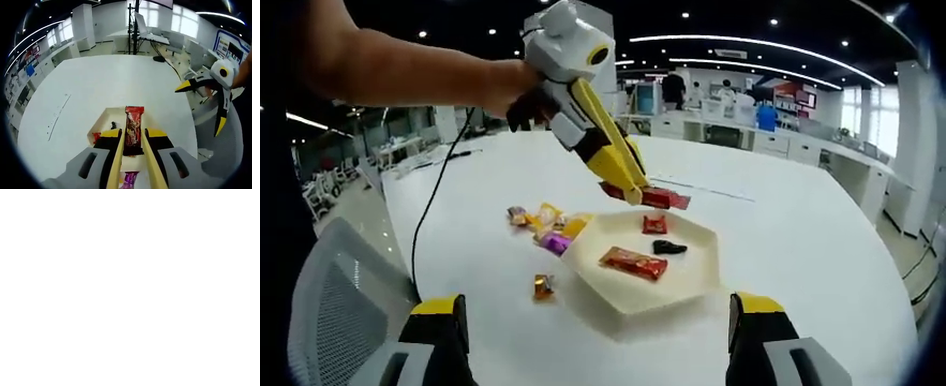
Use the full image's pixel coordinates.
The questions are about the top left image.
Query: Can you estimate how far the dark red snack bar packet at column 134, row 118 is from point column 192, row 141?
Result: 10.0in
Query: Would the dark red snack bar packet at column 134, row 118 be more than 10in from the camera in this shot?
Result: No.
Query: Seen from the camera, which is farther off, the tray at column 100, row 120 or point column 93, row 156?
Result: The farther one is the tray at column 100, row 120.
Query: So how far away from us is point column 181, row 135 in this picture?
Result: 8.6in from the camera.
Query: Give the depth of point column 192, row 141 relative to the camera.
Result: 7.8in.
